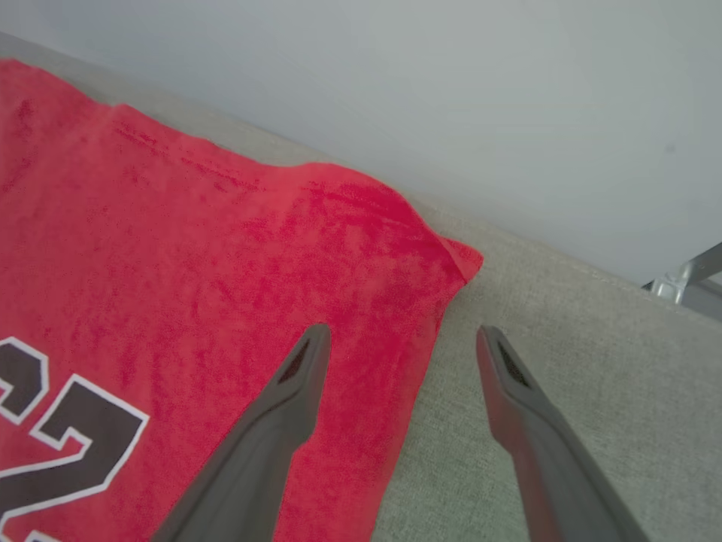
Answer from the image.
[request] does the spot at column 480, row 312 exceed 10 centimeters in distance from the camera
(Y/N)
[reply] Y
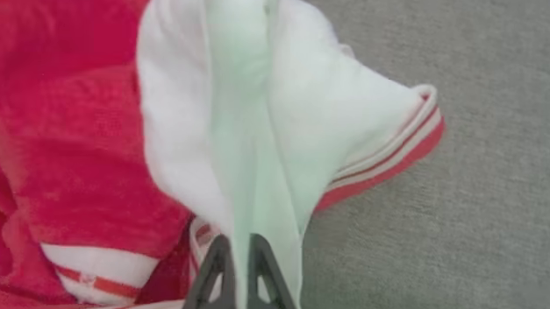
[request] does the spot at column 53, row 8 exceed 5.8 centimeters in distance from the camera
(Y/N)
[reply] Y
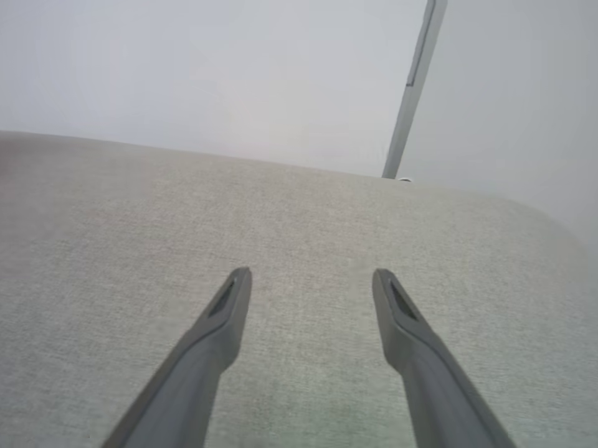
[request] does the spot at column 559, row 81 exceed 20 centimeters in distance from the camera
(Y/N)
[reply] Y
